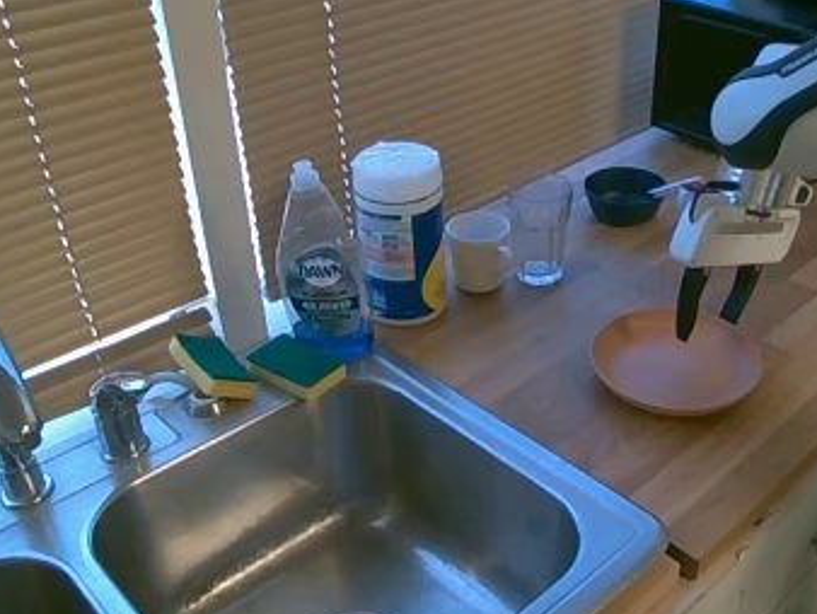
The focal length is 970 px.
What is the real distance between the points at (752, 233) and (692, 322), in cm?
12.4
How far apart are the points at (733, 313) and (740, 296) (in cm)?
2.3
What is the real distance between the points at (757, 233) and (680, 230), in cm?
11.7
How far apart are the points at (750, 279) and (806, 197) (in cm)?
11.6
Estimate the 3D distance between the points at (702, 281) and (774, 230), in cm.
12.3
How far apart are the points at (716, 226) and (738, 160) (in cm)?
12.7
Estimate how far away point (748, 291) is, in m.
1.17
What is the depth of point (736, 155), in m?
0.95
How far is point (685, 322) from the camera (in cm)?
111.9
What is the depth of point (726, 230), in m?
1.08
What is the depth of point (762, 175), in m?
1.06
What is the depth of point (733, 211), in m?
1.07
